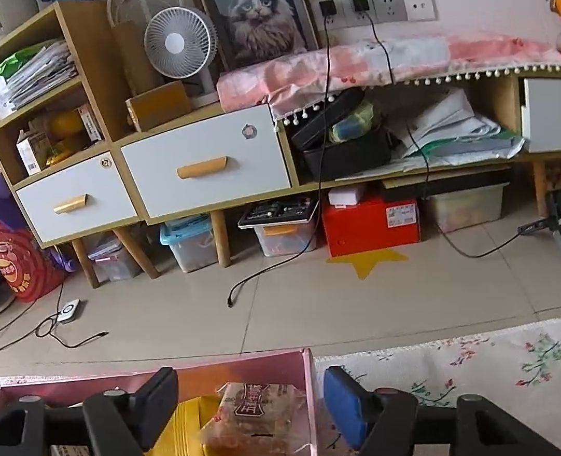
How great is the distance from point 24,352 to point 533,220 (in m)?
1.48

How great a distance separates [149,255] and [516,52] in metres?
1.13

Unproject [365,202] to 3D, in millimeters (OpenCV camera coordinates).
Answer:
(200, -63, 896)

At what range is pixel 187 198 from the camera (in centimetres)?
91.6

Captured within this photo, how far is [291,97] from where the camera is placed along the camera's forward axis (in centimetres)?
77.9

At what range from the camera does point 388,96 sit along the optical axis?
0.83 m

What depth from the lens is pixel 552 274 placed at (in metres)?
0.69

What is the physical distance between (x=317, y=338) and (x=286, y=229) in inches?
12.51

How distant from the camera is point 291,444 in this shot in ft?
0.50

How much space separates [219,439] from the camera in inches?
6.08

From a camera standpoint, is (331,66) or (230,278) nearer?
(331,66)

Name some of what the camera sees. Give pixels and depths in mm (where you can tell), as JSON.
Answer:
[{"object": "yellow packet", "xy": [186, 441], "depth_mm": 160}, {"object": "brown clear-wrapped cake packet", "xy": [254, 420]}]

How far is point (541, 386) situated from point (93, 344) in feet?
3.19

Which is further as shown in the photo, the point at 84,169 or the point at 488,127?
the point at 84,169

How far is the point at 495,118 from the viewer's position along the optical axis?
825 mm

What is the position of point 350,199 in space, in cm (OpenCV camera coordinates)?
(16.4, -6.9, 90.2)

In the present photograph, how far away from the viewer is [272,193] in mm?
895

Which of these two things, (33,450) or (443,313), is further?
(443,313)
